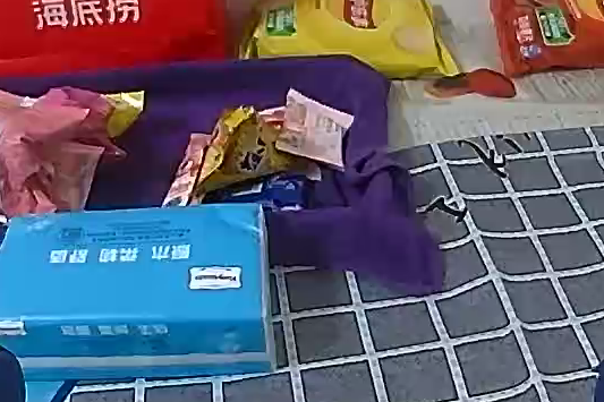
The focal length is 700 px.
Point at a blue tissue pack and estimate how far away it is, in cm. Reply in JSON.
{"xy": [129, 291], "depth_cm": 34.7}
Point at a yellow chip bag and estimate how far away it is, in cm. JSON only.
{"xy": [388, 31], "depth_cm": 62.2}
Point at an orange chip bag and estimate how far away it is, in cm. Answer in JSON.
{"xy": [577, 19], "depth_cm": 63.5}
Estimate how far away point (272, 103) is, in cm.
57.6
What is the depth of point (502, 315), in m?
0.39
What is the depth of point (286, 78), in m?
0.59
